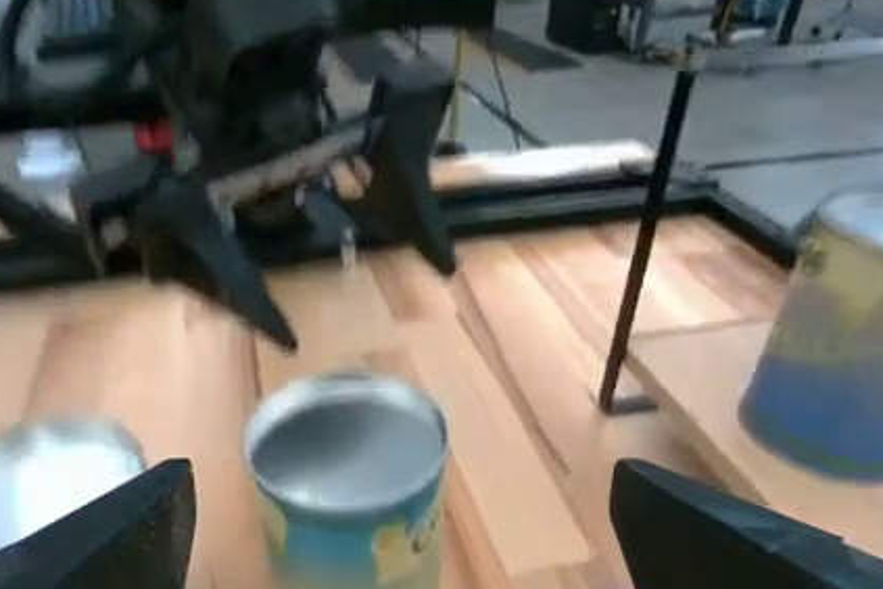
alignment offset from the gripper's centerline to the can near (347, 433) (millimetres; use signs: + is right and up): [-11, -44]
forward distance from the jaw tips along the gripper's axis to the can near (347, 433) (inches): 4.2
